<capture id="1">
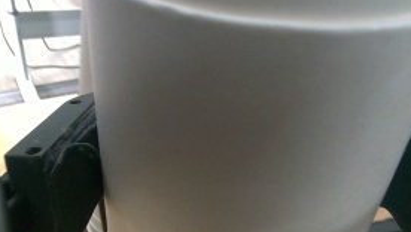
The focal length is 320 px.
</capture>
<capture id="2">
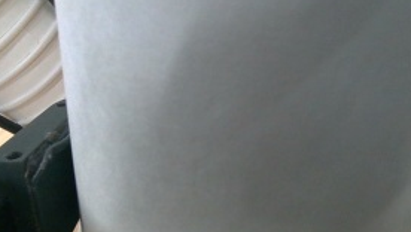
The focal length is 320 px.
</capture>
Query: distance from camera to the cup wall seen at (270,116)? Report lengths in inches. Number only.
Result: 1.8
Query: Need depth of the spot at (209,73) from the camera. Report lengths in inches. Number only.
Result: 1.7
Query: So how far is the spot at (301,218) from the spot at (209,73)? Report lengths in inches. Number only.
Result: 1.1
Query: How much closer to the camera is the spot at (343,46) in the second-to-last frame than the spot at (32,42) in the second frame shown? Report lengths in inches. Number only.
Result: 5.1
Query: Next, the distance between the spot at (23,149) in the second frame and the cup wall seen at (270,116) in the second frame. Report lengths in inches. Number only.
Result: 2.2
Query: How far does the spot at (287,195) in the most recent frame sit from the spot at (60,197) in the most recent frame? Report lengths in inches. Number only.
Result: 2.1
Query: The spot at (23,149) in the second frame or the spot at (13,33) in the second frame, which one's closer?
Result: spot at (23,149) in the second frame
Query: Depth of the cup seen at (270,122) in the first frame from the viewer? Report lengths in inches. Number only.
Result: 1.9
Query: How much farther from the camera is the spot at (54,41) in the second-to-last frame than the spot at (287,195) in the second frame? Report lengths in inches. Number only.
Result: 89.3
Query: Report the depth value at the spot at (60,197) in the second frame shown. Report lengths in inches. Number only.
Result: 3.0
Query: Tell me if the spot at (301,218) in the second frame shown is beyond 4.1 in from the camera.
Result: no
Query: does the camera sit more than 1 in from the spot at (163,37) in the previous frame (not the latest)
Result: yes
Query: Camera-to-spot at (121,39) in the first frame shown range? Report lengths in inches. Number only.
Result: 2.0
